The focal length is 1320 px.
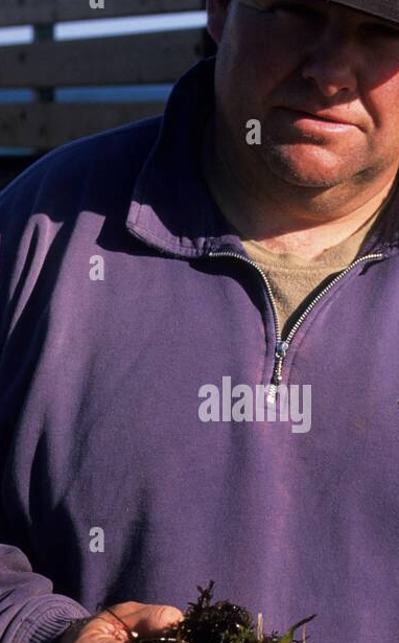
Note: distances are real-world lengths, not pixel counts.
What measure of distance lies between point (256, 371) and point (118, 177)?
1.70ft

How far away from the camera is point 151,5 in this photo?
5570 mm

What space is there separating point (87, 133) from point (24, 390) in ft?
11.9

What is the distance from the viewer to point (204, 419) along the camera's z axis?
240 centimetres

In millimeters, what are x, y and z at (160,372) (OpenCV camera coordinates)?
(-72, 94, 2436)

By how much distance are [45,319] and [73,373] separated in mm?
114

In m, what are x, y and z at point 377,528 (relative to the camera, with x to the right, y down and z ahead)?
(0.33, 0.38, 2.39)

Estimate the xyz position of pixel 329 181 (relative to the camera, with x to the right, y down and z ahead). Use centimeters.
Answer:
(24, -26, 251)

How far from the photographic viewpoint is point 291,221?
260 centimetres

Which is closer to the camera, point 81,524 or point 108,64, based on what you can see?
point 81,524

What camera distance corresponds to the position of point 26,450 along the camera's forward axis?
7.99 ft

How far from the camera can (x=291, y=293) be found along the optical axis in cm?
254

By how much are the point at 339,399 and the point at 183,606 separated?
0.47 meters

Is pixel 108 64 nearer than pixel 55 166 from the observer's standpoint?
No

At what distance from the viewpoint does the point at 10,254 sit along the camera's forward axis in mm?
2548

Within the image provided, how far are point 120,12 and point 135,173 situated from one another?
3280mm

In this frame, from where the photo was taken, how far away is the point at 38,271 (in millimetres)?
2519

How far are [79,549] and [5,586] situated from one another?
159 mm

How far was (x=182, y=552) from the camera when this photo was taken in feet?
7.80

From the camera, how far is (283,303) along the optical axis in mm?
2531
